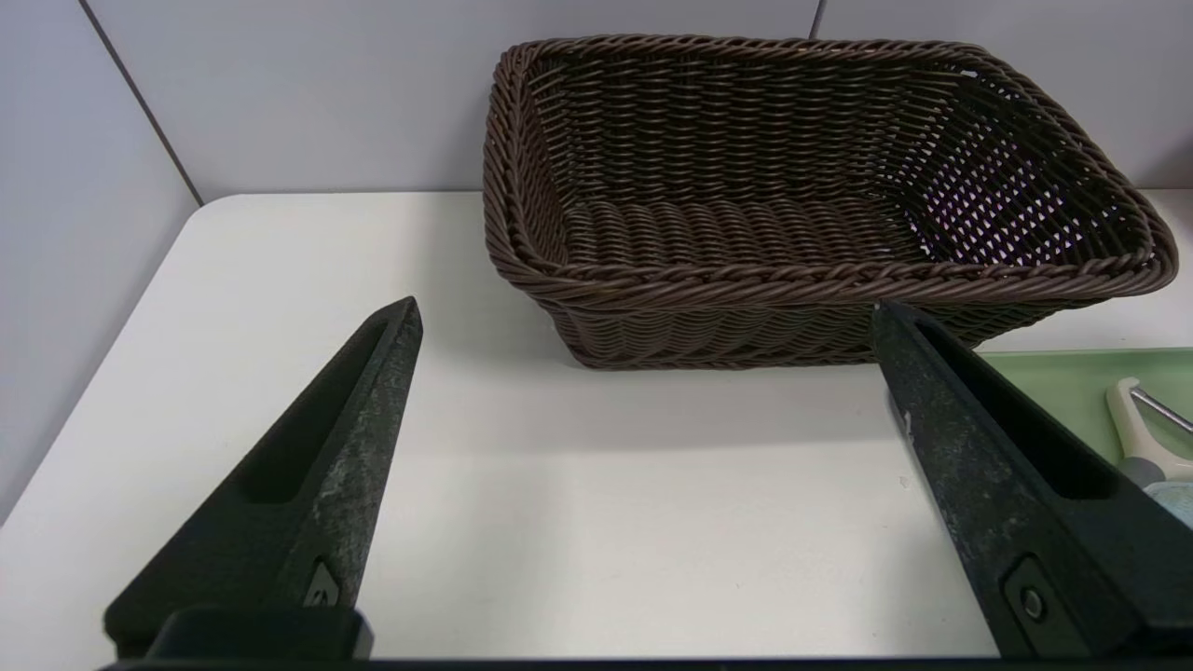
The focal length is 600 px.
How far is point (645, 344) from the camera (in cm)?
29.4
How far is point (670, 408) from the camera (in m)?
0.312
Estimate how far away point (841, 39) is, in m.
0.355
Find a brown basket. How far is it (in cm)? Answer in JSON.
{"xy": [820, 271], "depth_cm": 23.6}
